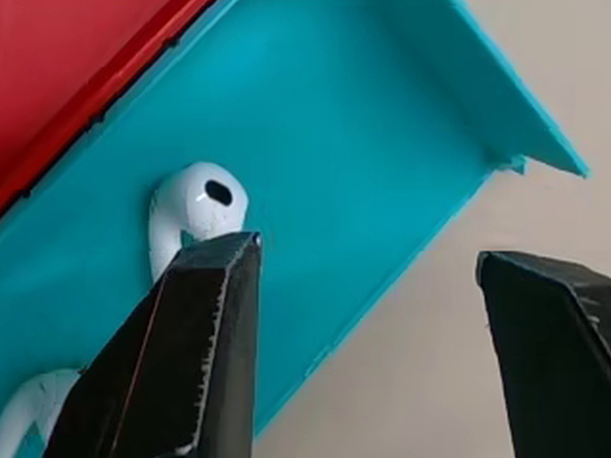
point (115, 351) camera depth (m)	0.07
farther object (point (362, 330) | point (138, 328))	point (362, 330)
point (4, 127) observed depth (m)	0.13
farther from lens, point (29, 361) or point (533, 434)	point (29, 361)
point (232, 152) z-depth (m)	0.15
